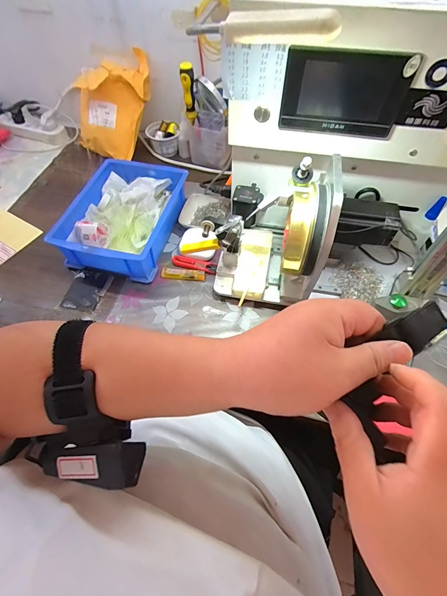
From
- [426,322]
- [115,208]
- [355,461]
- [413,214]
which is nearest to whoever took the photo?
[355,461]

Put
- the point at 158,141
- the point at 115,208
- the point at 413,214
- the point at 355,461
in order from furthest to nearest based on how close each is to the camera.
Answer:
1. the point at 158,141
2. the point at 115,208
3. the point at 413,214
4. the point at 355,461

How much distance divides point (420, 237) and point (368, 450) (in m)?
0.46

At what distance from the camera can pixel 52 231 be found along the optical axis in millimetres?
514

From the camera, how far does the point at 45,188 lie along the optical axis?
0.74 metres

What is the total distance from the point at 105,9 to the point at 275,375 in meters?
0.78

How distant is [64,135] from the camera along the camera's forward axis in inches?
31.24

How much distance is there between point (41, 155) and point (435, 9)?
0.82 metres

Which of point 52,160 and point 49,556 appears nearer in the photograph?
point 49,556

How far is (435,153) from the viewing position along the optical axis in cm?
38.7

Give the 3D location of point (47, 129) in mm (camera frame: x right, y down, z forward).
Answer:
(-465, -445, 797)

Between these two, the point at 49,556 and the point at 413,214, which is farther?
the point at 413,214

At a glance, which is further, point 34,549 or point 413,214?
point 413,214

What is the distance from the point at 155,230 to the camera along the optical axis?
0.52m

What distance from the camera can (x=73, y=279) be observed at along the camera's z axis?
0.56 m

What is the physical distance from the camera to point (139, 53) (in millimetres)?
622

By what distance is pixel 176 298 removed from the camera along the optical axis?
526mm

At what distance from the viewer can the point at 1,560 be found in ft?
0.55

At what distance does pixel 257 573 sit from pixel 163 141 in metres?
0.78

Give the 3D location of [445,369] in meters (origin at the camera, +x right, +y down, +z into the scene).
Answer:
(0.330, 0.106, 0.447)

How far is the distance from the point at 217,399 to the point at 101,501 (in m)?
0.13

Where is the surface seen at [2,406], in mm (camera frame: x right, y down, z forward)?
(-150, 74, 204)

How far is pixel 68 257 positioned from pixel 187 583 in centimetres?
50.9
